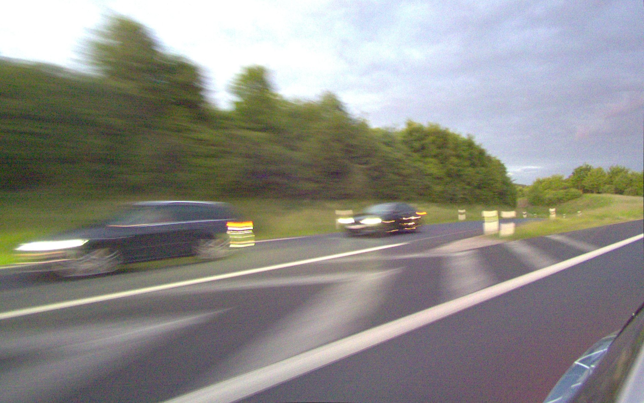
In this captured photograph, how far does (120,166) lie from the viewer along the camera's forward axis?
1562cm

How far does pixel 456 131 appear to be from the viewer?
162 feet

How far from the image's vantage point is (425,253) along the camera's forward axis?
29.6 ft

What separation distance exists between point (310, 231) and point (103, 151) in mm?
9897

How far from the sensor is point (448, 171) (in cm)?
3932

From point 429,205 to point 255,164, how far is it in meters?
22.0

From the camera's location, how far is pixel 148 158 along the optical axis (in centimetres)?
1564

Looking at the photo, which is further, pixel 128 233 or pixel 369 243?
pixel 369 243

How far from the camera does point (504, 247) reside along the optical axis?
10.2 m

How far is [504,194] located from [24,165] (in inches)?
2777

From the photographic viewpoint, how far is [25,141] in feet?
41.1

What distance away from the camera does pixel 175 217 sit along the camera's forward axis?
26.1 ft

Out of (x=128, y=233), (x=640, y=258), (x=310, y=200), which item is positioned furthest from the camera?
(x=310, y=200)

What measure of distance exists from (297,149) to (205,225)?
58.8 ft

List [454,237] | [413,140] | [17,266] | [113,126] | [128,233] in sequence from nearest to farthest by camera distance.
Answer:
[128,233] < [17,266] < [454,237] < [113,126] < [413,140]

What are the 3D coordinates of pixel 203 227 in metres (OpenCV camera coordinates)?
(-2.75, 0.70, 8.02)

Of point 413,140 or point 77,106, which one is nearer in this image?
point 77,106

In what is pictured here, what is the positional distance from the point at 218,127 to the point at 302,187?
6.63 meters

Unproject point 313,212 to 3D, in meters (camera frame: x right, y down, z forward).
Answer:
(-0.24, 0.88, 20.64)

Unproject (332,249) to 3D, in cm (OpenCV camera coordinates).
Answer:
(44, 151, 1008)

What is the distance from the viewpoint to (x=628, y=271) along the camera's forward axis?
276 inches

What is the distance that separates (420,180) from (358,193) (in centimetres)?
1060

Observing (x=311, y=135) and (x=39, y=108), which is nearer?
(x=39, y=108)
